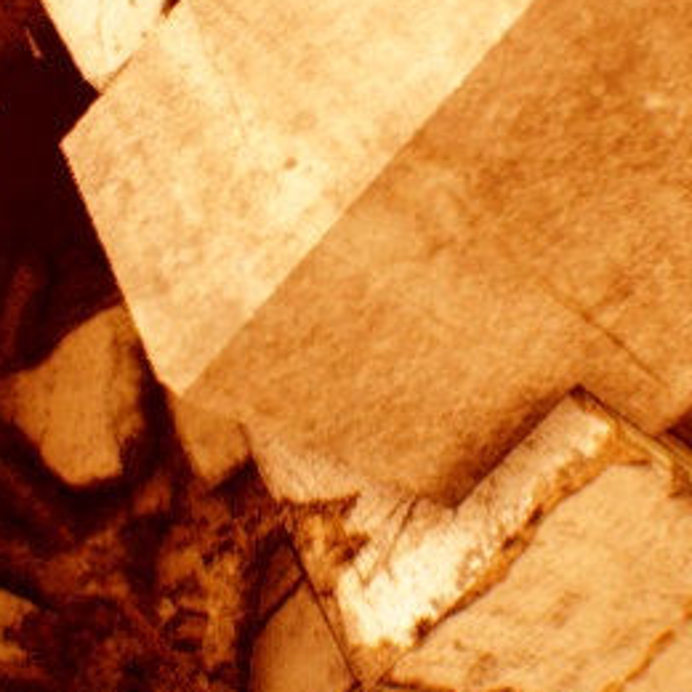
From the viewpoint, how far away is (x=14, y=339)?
5479 mm

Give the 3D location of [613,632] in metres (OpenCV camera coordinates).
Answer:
(0.36, 0.37, 1.27)

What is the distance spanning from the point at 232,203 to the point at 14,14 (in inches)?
146

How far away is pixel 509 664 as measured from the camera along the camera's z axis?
45.9 inches

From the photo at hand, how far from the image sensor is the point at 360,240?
27.3 inches

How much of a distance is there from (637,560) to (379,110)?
2.45ft

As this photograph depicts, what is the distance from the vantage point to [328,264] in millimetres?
693

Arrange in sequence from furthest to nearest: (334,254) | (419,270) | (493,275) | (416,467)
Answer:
(416,467) → (493,275) → (419,270) → (334,254)

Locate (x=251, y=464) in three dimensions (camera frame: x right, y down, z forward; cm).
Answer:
(-51, 58, 469)

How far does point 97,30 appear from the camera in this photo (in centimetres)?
130

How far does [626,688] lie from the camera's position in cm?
143

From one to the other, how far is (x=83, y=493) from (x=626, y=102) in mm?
4842

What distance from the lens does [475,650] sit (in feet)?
3.59

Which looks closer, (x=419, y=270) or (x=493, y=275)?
(x=419, y=270)

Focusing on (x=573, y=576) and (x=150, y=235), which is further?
(x=573, y=576)

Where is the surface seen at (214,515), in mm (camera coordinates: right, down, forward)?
(-689, 818, 4616)

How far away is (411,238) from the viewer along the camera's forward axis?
0.72 m

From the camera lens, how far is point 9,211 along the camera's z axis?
26.4ft

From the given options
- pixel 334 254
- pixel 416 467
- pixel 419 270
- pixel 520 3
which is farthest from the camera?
pixel 416 467

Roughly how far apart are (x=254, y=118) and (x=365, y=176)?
16 centimetres

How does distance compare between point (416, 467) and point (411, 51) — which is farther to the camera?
point (416, 467)

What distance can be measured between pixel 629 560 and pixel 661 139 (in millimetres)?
575

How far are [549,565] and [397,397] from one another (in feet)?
1.09
